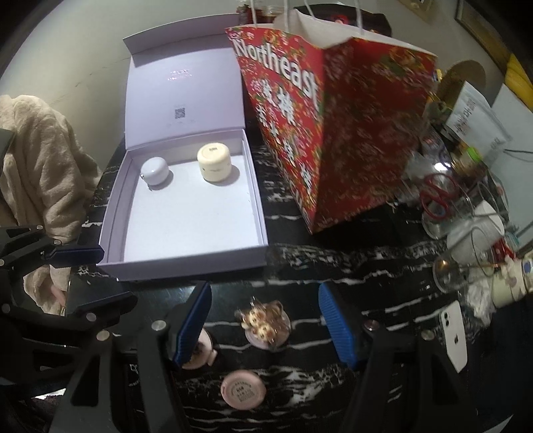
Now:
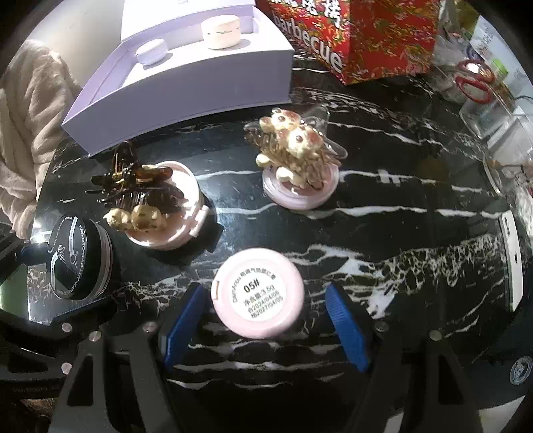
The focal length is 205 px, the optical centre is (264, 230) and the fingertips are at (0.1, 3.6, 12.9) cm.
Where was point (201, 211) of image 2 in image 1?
[212, 352]
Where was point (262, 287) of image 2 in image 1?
[245, 390]
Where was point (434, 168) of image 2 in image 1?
[372, 299]
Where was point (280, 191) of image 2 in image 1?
[255, 340]
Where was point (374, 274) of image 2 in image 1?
[308, 379]
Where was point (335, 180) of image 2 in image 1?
[289, 329]
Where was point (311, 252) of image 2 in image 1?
[271, 369]
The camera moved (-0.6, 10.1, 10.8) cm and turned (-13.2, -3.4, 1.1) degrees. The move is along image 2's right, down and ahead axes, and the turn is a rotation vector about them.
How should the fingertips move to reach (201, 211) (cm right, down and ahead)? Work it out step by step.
Match in image 1: (212, 352)
Lens distortion: too large to triangulate
Depth ~ 11.5 cm
Right of the camera = (x - centre x) * depth / focal length = (201 - 264) * 11.5 / 205 = -3.5 cm
Down from the camera = (y - centre y) * depth / focal length = (211 - 230) * 11.5 / 205 = -1.1 cm
From the fingertips = (right, down, depth) - fingertips = (-3.5, -1.1, 11.5) - (0.1, 3.6, 12.9) = (-3.6, -4.7, -1.4) cm
Between the fingers? no
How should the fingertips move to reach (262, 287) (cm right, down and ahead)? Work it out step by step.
Match in image 1: (245, 390)
Lens distortion: too large to triangulate
Depth ~ 10.0 cm
Right of the camera = (x - centre x) * depth / focal length = (262 - 264) * 10.0 / 205 = -0.1 cm
Down from the camera = (y - centre y) * depth / focal length = (287 - 230) * 10.0 / 205 = 2.8 cm
From the fingertips = (right, down, depth) - fingertips = (-0.1, 2.8, 10.0) - (0.1, 3.6, 12.9) = (-0.2, -0.8, -2.9) cm
Between the fingers? maybe
